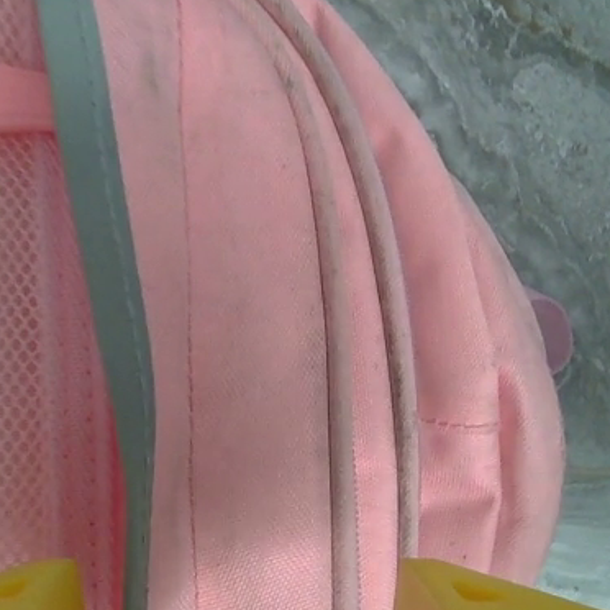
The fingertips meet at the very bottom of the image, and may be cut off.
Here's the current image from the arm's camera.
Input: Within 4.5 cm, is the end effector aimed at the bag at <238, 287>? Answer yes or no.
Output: Yes
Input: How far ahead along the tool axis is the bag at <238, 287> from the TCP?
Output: Something like 0.045 m.
